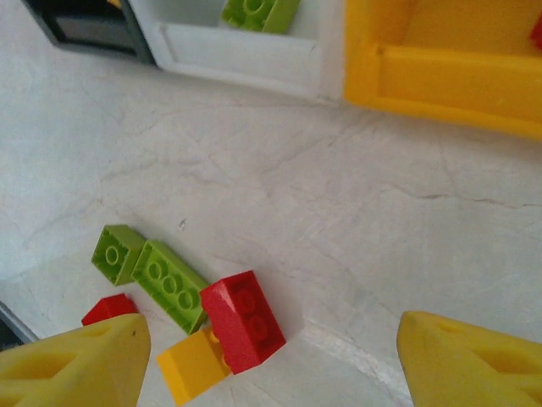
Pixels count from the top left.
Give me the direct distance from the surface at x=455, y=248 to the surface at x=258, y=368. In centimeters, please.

Roughly 13.2 cm.

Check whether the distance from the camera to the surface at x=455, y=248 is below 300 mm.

Yes.

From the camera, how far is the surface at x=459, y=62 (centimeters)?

Roughly 11.4 cm.

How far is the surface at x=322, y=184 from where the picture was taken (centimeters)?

Roughly 18.7 cm.

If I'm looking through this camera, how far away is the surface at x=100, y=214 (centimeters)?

Roughly 27.5 cm.

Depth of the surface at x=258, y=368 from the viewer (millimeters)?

Roughly 204 mm.

